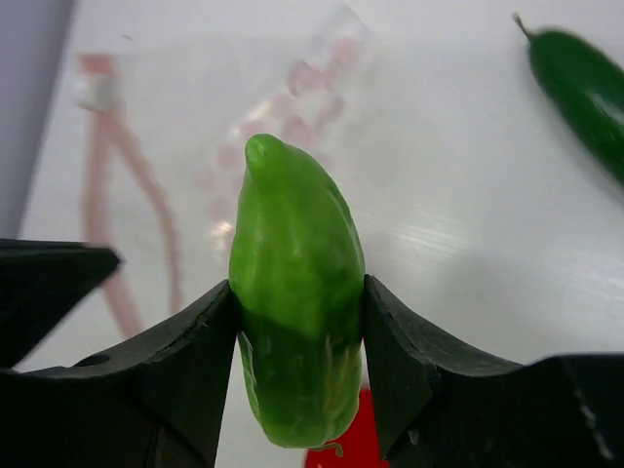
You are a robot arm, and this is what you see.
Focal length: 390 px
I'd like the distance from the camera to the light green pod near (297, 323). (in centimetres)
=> approximately 11.9 cm
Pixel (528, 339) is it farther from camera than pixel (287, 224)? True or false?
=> true
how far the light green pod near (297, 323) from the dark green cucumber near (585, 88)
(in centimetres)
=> approximately 23.0 cm
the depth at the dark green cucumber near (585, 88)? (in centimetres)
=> approximately 22.8 cm
